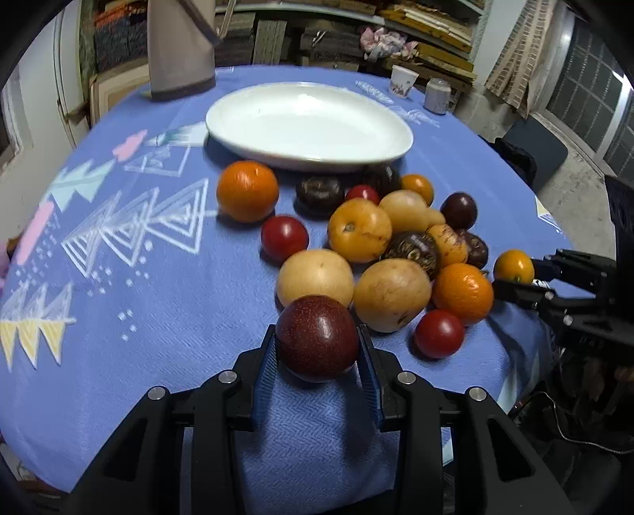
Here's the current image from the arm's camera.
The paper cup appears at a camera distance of 45.8 centimetres.
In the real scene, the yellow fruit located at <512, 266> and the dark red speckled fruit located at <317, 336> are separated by 15.6 centimetres, point to point.
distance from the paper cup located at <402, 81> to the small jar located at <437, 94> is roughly 9.6 centimetres
